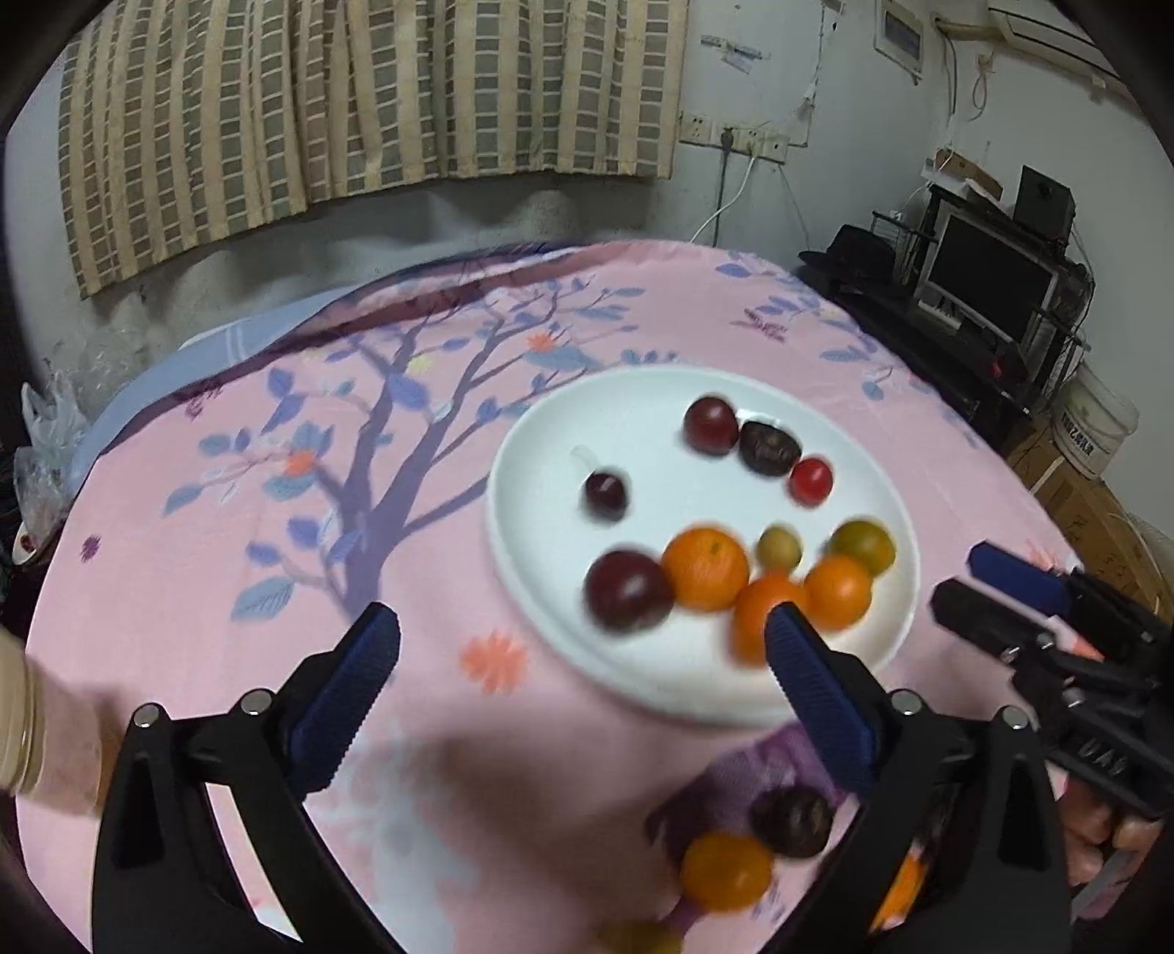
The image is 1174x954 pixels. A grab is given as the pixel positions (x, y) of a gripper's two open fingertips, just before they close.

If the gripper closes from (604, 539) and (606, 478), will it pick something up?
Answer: Yes

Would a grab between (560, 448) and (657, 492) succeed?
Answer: No

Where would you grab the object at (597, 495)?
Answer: [[569, 536], [632, 478]]

